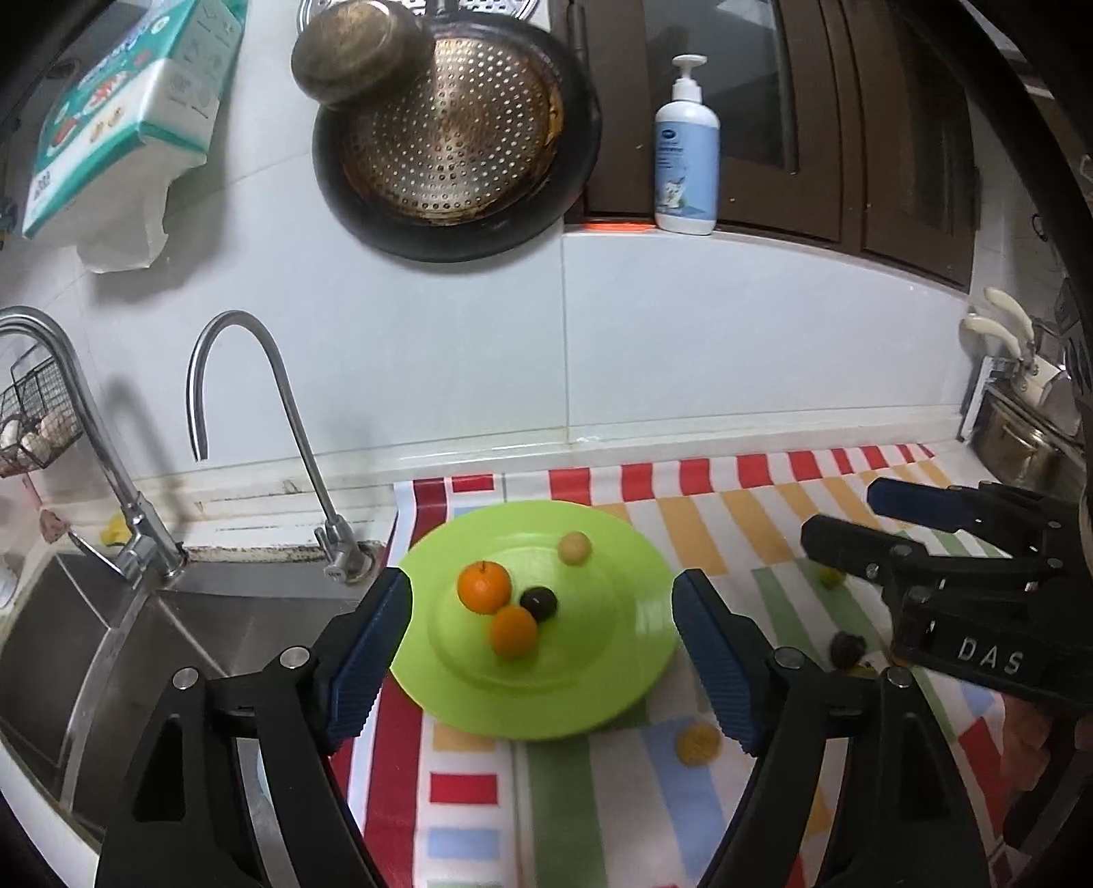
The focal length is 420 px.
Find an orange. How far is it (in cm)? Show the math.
Location: (483, 587)
Opposite edges: (457, 587), (511, 587)
Span in pixels = 511 - 457 = 54 px
Real span ≈ 3.8 cm
Depth = focal length * real span / span in pixels = 420 * 3.8 / 54 = 29.6 cm
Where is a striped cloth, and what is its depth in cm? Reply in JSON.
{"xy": [449, 809], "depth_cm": 17.7}
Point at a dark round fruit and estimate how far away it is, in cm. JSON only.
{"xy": [540, 602], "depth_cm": 28.2}
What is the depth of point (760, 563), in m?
0.324
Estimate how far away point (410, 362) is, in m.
0.359
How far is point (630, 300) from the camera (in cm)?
34.8
